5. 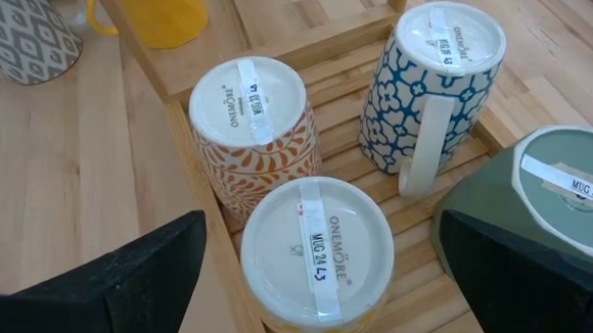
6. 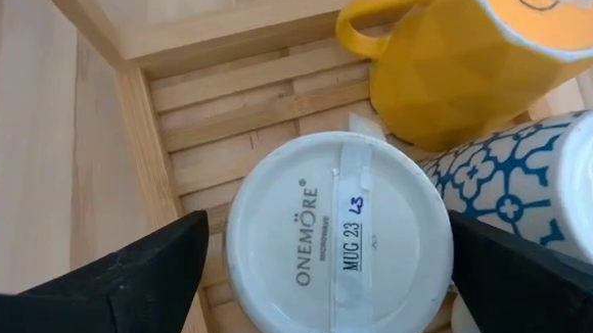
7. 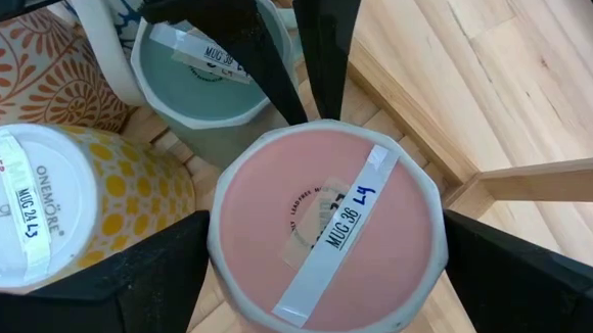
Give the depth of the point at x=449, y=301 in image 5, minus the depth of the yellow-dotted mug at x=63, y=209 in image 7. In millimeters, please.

89 mm

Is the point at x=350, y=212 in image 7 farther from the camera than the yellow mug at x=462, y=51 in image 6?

No

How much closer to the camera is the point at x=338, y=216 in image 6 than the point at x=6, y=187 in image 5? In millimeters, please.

194 mm

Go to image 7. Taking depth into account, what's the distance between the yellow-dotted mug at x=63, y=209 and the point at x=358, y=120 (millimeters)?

Approx. 184 mm

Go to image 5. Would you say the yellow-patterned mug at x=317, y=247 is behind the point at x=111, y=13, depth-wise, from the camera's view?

No

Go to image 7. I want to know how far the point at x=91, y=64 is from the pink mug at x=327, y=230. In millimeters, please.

Approx. 172 mm

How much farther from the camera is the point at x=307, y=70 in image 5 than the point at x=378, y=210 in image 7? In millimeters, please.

228 mm

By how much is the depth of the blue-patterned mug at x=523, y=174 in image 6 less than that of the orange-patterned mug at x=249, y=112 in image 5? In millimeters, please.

64 mm

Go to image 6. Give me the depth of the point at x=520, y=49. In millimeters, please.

Approx. 125 mm

